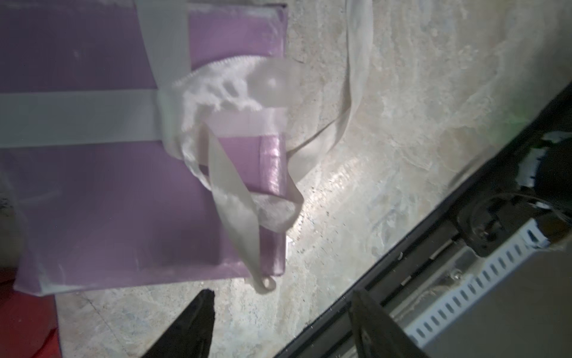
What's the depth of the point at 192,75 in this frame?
9.3 cm

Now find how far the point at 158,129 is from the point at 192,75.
3.0 cm

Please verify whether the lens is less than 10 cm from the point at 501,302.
nope

